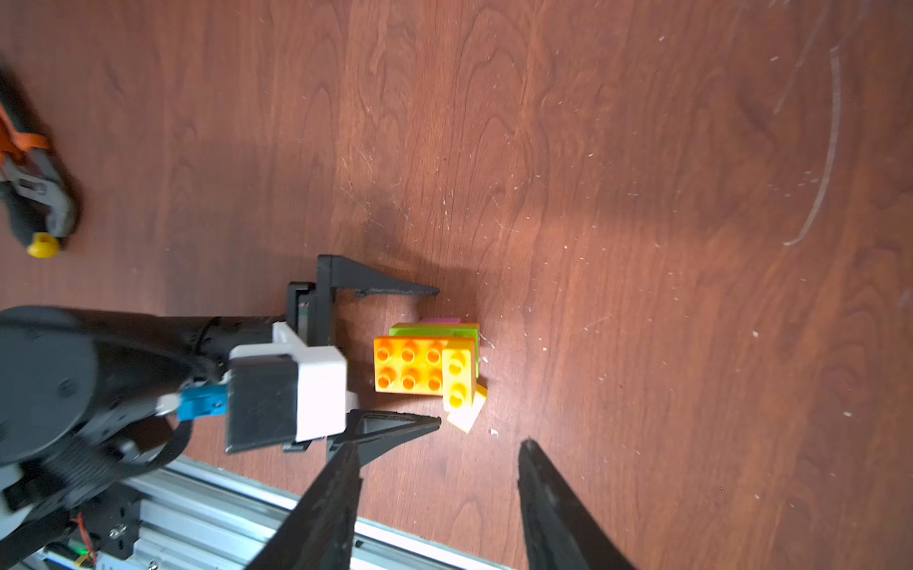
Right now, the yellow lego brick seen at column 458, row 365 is 0.107 m from the gripper tips.
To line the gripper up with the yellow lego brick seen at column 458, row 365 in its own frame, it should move 0.009 m right and 0.047 m down.
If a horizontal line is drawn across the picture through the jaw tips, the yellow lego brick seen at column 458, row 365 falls above it.
